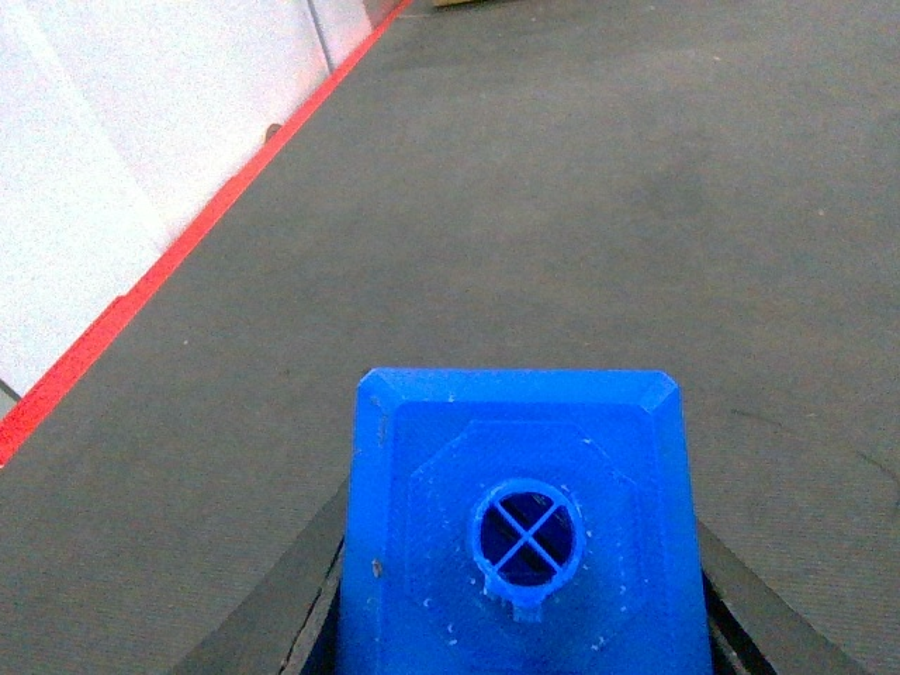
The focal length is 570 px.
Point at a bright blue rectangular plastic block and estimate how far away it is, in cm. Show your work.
Pixel: (523, 535)
Endpoints: (348, 522), (693, 522)
Apparent size = 693 - 348 = 345 px
Physical size ≈ 4.3 cm
Depth = focal length × physical size / apparent size = 570 × 4.3 / 345 = 7.1 cm
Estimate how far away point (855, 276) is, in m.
0.429
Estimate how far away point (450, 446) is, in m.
0.072
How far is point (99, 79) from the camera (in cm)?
60.7
